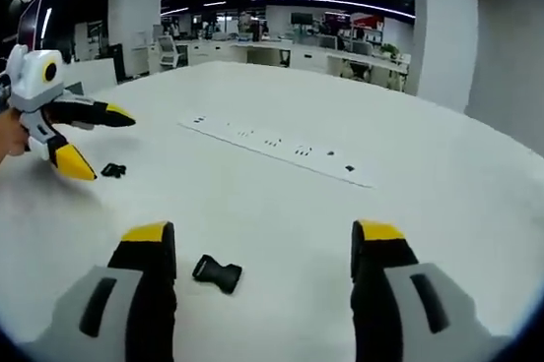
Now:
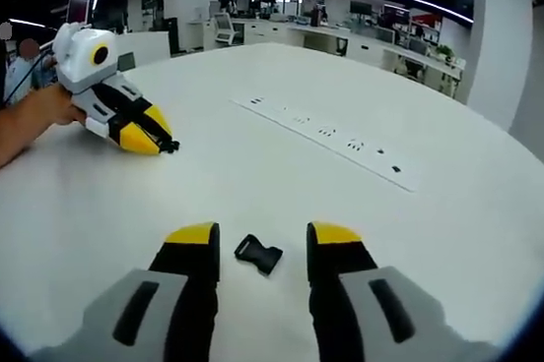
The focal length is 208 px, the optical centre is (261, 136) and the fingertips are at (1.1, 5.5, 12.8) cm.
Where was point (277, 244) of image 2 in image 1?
[234, 261]
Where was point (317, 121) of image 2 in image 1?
[261, 132]
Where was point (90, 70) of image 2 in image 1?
[42, 87]
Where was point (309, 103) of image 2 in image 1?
[254, 116]
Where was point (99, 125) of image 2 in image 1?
[39, 145]
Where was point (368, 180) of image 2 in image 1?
[321, 183]
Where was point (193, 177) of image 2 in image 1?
[143, 200]
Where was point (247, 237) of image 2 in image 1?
[203, 257]
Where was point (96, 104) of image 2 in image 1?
[39, 125]
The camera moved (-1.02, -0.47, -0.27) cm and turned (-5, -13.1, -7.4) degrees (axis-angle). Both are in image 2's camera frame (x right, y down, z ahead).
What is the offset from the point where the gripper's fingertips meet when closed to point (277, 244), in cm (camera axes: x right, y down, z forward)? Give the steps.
In image 1: (234, 261)
Lens distortion: too large to triangulate
Depth: about 13.6 cm
Right of the camera: about 1.1 cm
Down from the camera: about 7.9 cm
From the fingertips = (right, down, depth) - fingertips = (1.1, 7.9, 13.6) - (1.1, 5.5, 12.8) = (0.0, 2.4, 0.8) cm
Is that point where the fingertips would close? no
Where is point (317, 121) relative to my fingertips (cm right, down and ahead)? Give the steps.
In image 1: (261, 132)
Lens distortion: small
With the camera's turn undone = (261, 132) rotated by (5, 13.1, 7.4) degrees = (311, 117)
Parallax in x = 311 - 317 = -6 px, too small to triangulate
Depth: about 28.6 cm
Right of the camera: about 7.9 cm
Down from the camera: about -2.1 cm
From the fingertips = (right, down, depth) - fingertips = (7.9, -2.1, 28.6) - (1.1, 5.5, 12.8) = (6.8, -7.6, 15.8) cm
Is that point where the fingertips would close? no
